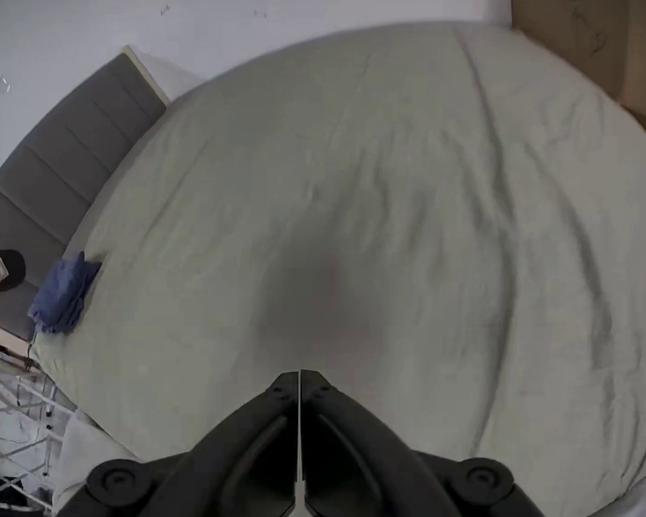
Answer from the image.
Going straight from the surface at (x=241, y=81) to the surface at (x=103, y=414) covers 86 centimeters.
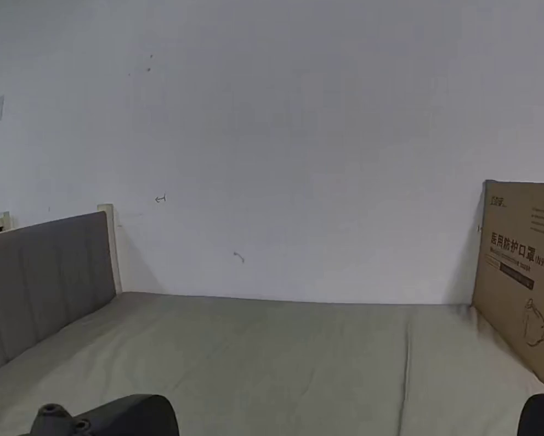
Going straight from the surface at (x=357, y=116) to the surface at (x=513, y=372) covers 95 centimeters.
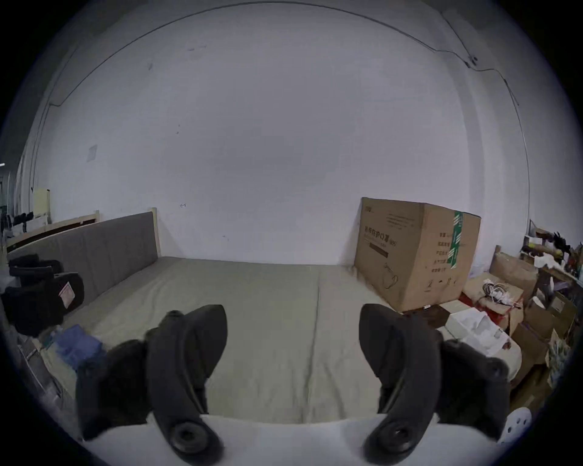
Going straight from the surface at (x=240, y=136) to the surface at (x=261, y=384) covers 125 centimeters.
